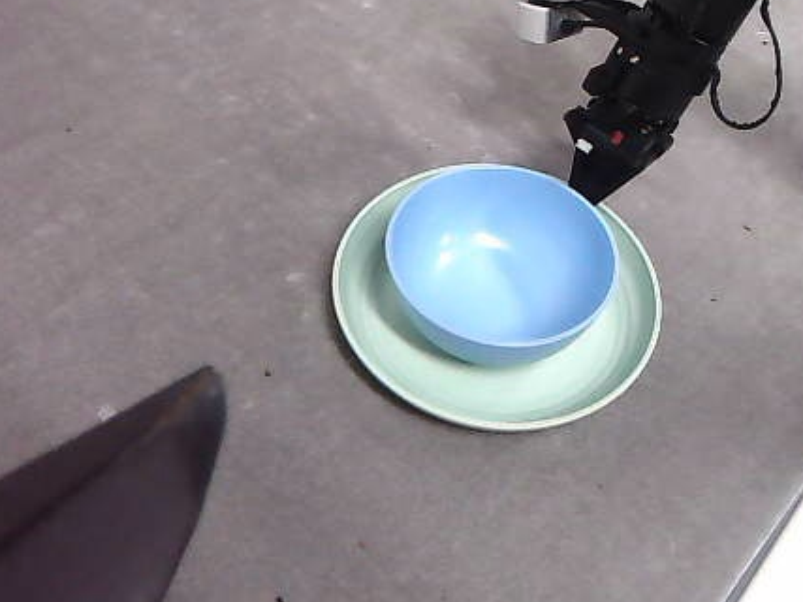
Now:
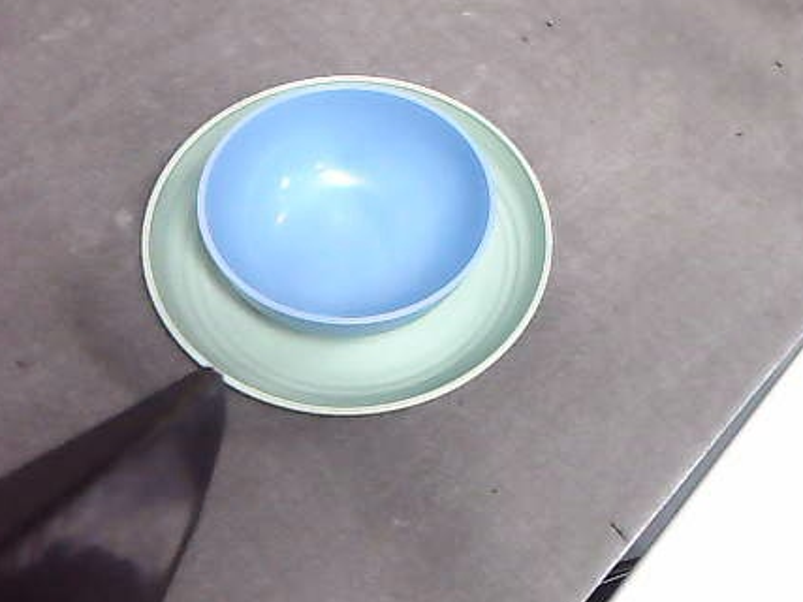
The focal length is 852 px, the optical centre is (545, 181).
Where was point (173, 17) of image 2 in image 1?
[164, 207]
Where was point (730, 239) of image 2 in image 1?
[710, 408]
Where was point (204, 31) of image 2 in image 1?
[193, 219]
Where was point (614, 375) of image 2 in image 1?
[600, 559]
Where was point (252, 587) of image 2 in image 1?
out of view
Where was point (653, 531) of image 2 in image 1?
out of view
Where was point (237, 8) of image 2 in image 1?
[226, 195]
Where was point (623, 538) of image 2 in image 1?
out of view
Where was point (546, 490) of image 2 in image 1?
out of view
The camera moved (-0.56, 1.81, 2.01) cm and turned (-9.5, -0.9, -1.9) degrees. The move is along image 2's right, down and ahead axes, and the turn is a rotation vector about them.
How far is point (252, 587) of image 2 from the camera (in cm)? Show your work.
Match in image 1: out of view, so can't triangulate
Depth by eye ≈ 35.2 cm
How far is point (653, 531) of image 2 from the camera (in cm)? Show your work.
Match in image 1: out of view, so can't triangulate
Depth by eye ≈ 40.0 cm
